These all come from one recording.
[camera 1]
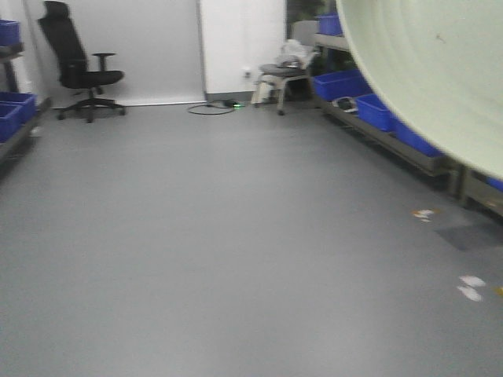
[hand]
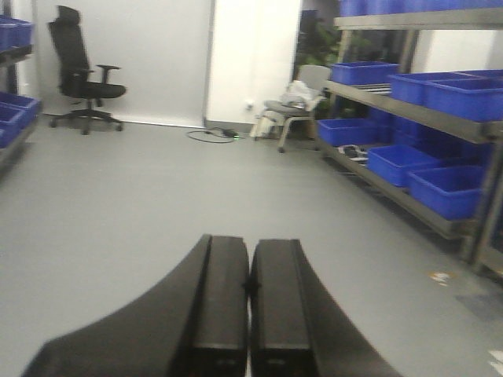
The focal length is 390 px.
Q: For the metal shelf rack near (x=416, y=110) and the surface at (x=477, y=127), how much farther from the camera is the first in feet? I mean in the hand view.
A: about 1.4 ft
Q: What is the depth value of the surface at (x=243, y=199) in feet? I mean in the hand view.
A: about 8.6 ft
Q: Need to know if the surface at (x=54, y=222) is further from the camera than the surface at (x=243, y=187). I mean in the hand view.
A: nope
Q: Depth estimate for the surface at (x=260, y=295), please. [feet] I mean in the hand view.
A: about 0.3 ft
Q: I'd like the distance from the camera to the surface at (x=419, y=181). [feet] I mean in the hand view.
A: about 7.8 ft
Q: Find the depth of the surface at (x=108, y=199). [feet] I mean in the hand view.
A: about 8.0 ft
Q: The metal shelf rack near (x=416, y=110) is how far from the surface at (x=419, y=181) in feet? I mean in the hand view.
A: about 1.4 ft
